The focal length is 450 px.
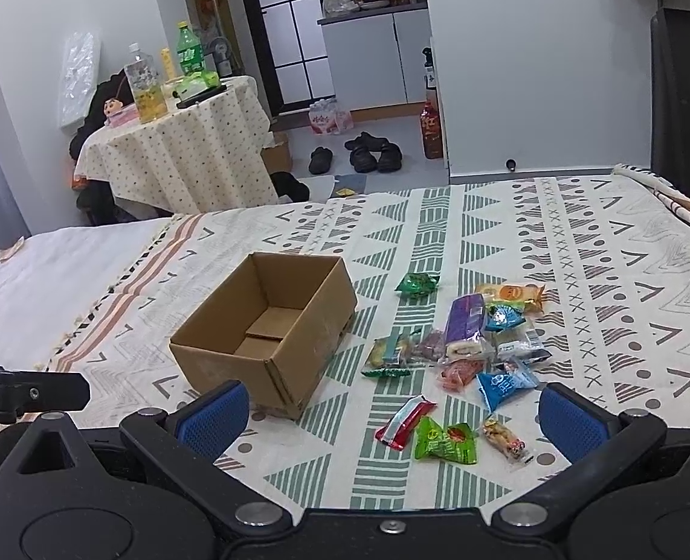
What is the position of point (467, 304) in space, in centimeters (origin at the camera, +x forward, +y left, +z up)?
(54.3, -15.1, -3.0)

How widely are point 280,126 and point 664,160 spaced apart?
9.885ft

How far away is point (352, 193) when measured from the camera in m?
2.04

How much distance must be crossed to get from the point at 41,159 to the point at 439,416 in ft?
6.30

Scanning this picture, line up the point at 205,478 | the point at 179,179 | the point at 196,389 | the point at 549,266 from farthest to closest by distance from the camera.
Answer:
1. the point at 179,179
2. the point at 549,266
3. the point at 196,389
4. the point at 205,478

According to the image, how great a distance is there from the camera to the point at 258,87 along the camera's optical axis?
3469mm

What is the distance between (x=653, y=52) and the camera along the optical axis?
65.4 cm

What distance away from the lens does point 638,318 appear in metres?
0.48

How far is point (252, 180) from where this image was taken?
129.3 centimetres

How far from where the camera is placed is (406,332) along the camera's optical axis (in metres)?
0.58

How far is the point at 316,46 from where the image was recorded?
10.482 ft

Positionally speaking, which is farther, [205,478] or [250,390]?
[250,390]

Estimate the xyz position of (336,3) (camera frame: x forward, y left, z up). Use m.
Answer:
(2.674, 0.104, 1.891)

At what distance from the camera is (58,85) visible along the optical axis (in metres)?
1.60

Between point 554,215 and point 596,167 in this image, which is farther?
point 596,167

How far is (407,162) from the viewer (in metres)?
2.22

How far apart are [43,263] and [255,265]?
0.90 m

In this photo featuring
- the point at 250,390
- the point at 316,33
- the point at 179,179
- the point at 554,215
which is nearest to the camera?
the point at 250,390

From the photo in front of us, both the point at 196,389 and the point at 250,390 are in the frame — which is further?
the point at 196,389

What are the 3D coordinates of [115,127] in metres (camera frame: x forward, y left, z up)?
(1.214, 0.725, 0.466)

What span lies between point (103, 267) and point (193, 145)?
1.315 feet

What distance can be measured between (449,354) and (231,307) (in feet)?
0.99

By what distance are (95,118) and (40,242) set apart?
0.67m
